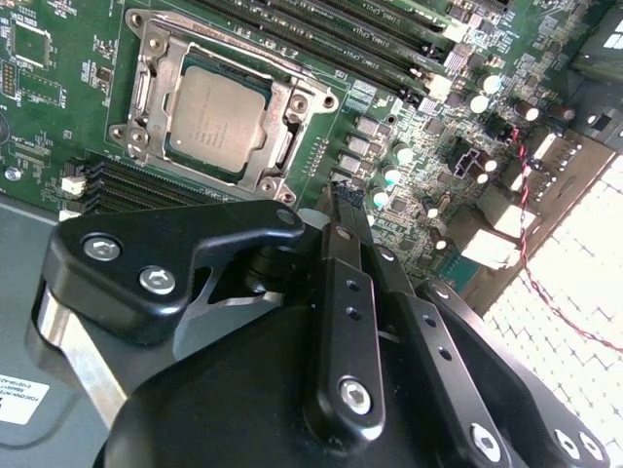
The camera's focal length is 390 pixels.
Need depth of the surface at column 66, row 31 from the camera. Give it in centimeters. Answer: 17.5
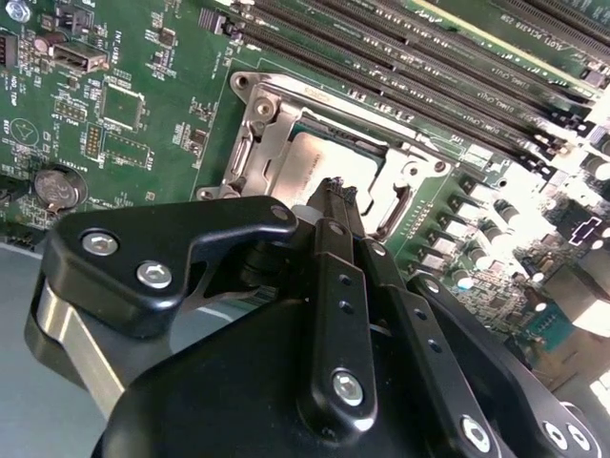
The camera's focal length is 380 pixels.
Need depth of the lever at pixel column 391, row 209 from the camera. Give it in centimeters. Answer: 17.6
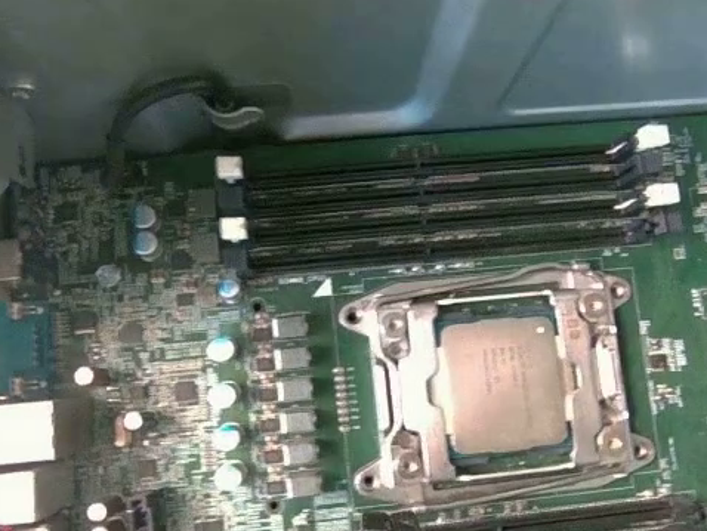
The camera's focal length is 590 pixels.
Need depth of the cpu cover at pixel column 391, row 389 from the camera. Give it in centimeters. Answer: 19.1
